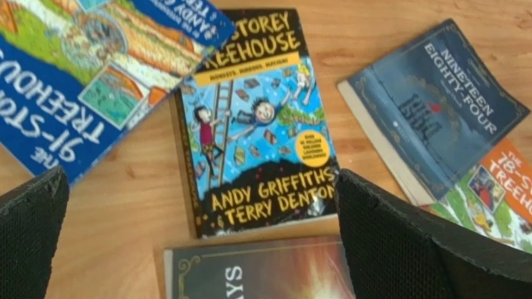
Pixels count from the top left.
- Under 50 centimetres from my fingertips to the blue cartoon book at (60, 67)?
- yes
- Give the distance from the end effector fingertips to the dark blue-grey book at (435, 110). I need it in cm. Use a full sentence.
- The gap between the jaw tips and the dark blue-grey book at (435, 110) is about 42.0 centimetres.
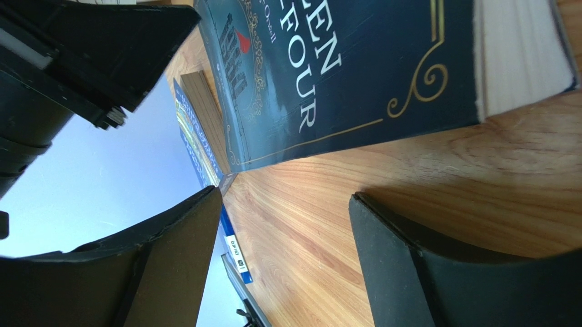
- Under 3.2 centimetres from my fingertips to the dark book at (346, 74)?
- no
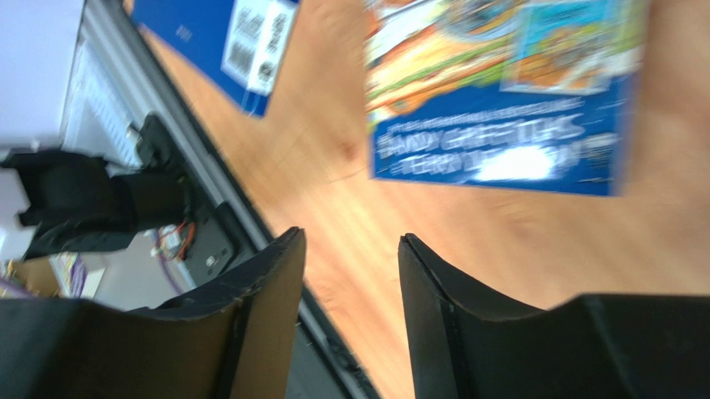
- Under 6 centimetres from my fingertips to the blue cartoon-covered paperback at (501, 75)?
- no
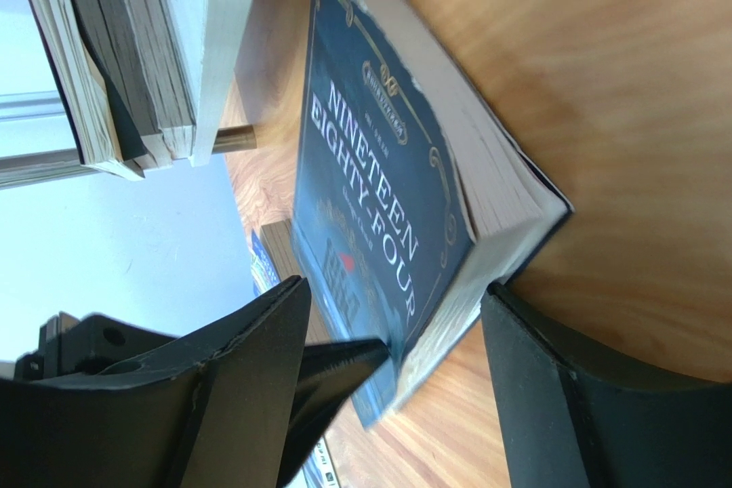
- Under 2 centimetres from my fingertips to the dark blue-grey book at (431, 209)?
- no
